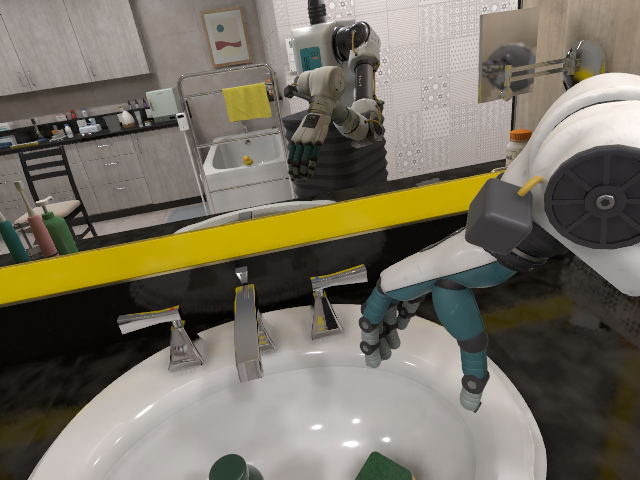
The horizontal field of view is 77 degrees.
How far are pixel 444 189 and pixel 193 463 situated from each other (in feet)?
1.860

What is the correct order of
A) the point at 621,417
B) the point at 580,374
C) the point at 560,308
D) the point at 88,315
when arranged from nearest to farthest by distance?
the point at 621,417, the point at 580,374, the point at 560,308, the point at 88,315

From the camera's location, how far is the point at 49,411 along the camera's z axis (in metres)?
0.572

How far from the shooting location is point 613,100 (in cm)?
19.7

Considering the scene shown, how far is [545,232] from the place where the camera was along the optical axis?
0.243 metres

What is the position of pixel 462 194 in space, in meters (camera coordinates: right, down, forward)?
(0.248, -0.079, 0.702)

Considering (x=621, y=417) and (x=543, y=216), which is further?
(x=621, y=417)

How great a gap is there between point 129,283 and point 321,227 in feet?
1.074

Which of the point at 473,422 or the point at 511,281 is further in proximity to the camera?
the point at 511,281

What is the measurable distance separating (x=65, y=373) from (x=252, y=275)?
13.03 inches

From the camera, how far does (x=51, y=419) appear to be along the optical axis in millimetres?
557

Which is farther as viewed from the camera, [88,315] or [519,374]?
[88,315]

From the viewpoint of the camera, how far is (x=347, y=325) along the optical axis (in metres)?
0.616

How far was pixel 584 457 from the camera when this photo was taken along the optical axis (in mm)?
407

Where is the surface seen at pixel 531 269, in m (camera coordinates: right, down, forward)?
(0.141, 0.020, 0.269)

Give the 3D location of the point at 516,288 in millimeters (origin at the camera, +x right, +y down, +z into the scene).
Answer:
(331, 82, 681)

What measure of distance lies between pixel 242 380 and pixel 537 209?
0.369 meters

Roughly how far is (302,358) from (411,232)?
0.956 feet

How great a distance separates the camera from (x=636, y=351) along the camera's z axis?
521mm

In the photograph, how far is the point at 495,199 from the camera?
0.585 ft

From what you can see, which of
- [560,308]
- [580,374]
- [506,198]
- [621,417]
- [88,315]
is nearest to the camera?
[506,198]

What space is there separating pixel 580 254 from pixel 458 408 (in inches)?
13.87

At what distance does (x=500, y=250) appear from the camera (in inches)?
7.36
